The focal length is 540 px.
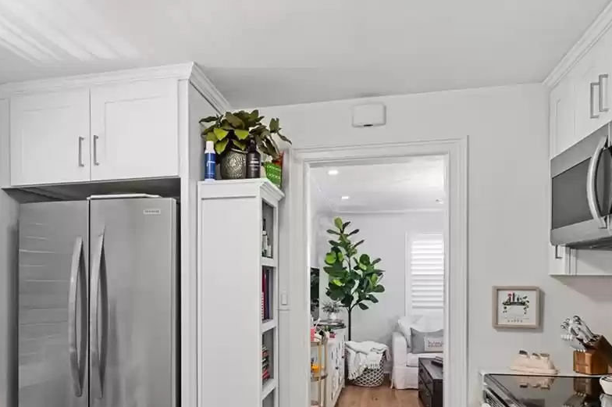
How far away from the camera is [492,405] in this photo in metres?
2.51

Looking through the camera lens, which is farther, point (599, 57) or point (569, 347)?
point (569, 347)

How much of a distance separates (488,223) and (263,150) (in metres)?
1.30

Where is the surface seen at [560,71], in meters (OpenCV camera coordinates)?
(1.20, -0.60, 2.91)

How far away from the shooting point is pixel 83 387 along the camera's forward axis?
2.41 metres

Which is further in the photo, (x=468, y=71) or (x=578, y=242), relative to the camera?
(x=468, y=71)

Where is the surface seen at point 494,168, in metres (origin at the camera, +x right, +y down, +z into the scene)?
(1.00, -0.16, 3.15)

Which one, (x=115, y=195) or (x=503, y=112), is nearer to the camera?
(x=115, y=195)

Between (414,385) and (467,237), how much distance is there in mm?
4491

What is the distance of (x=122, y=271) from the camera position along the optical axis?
2.50 meters

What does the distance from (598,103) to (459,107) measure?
878 mm

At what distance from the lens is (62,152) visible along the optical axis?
274 cm

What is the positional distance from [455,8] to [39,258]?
7.09 ft

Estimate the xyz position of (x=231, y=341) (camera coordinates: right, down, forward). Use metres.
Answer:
(-0.39, 0.71, 2.62)

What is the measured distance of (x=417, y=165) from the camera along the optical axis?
5.31 metres

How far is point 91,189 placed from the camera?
296 centimetres

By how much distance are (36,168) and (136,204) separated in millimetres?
671

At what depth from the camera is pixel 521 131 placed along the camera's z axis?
10.4 feet

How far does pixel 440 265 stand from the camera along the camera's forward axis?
813 centimetres

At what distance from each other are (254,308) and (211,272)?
0.98ft

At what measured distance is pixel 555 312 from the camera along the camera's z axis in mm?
2980
